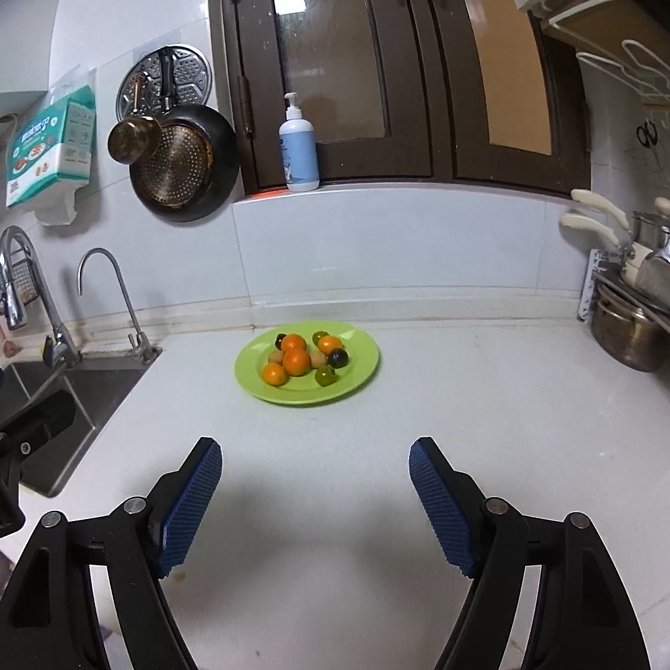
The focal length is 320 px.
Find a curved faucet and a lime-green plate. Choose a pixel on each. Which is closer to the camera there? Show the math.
Curved faucet: pixel (140, 347), depth ≈ 56.7 cm
Lime-green plate: pixel (363, 354), depth ≈ 47.7 cm
Depths: 47.7 < 56.7
Closer to the camera: lime-green plate
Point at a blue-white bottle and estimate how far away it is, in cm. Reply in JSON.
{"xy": [298, 140], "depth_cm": 44.3}
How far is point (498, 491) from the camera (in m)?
0.27
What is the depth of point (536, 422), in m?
0.33
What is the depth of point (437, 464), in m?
0.09
